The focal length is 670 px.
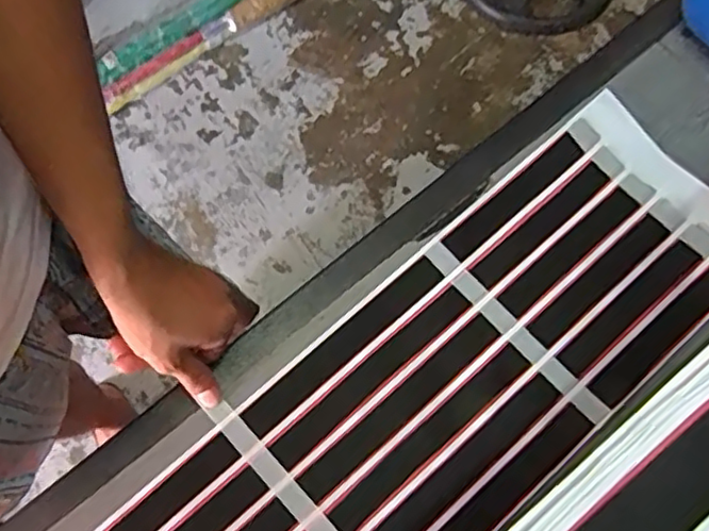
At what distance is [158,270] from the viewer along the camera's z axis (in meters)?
0.466

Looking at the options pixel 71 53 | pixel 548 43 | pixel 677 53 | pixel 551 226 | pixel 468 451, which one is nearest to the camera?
pixel 71 53

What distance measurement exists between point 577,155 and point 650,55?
0.463 feet

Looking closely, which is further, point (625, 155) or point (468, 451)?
point (625, 155)

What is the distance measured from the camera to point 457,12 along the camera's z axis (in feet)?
5.715

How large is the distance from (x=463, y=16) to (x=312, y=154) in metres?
0.527

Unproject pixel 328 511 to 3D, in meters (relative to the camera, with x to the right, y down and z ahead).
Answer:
(-0.021, 0.196, 0.516)

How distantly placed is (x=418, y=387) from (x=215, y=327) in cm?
18.6

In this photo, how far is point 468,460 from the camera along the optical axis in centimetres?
54.9

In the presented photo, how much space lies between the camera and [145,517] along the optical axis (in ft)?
1.639

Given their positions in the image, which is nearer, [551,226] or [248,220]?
[551,226]

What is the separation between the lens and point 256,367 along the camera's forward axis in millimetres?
562

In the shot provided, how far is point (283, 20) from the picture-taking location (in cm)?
167.5

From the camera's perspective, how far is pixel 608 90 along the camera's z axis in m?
0.671

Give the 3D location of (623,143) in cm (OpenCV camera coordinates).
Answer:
(24.7, -11.0, 66.5)

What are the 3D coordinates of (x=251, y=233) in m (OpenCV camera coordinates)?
(-0.227, -0.066, 1.469)

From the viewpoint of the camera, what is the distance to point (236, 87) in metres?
1.605

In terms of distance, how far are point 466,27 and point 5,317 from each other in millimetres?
1491

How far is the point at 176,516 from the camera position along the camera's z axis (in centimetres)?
50.3

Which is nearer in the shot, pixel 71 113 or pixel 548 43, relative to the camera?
pixel 71 113

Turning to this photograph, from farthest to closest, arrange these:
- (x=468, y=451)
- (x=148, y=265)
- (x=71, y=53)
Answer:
1. (x=468, y=451)
2. (x=148, y=265)
3. (x=71, y=53)

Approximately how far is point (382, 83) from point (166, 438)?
1.273 m

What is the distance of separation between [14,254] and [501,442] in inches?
16.14
